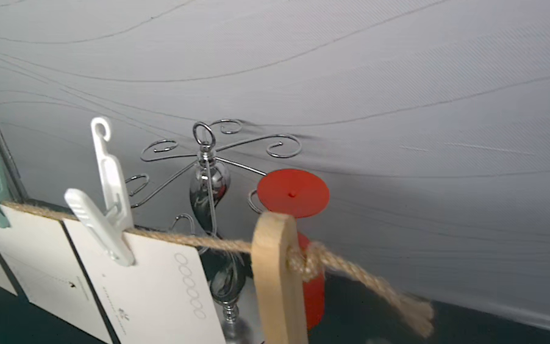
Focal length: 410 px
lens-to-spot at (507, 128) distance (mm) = 552
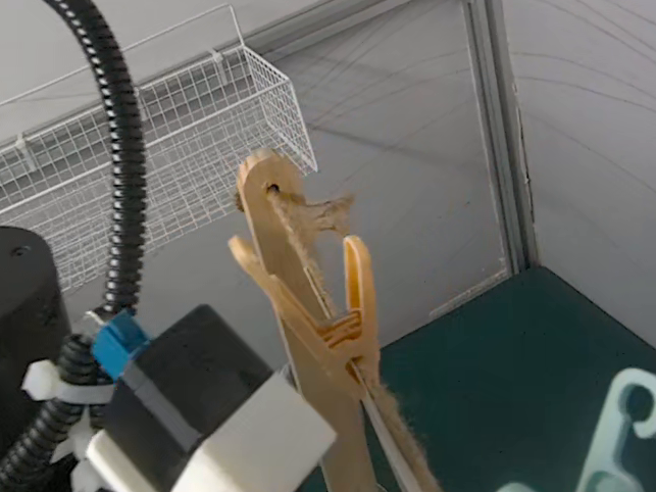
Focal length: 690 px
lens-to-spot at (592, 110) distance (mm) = 702
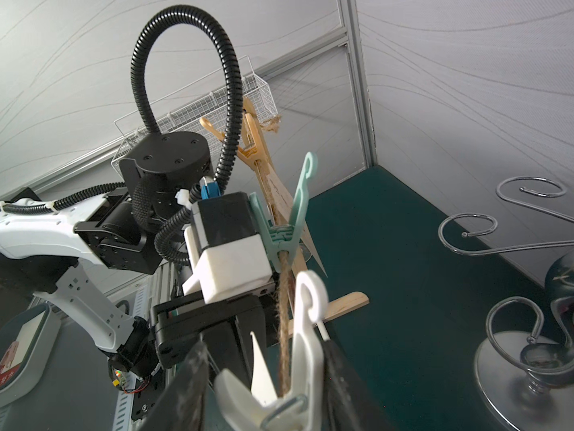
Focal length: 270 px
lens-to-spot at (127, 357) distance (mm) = 543
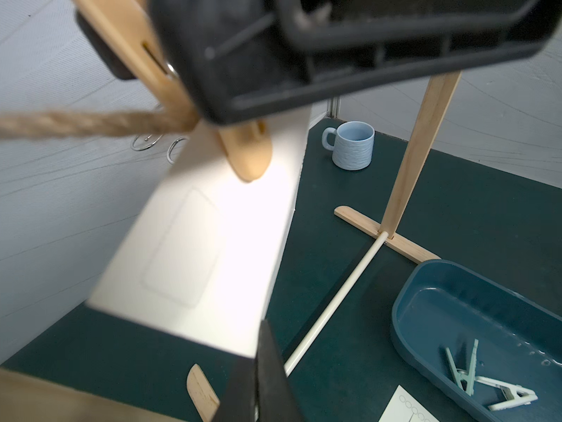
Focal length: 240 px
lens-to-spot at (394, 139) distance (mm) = 730
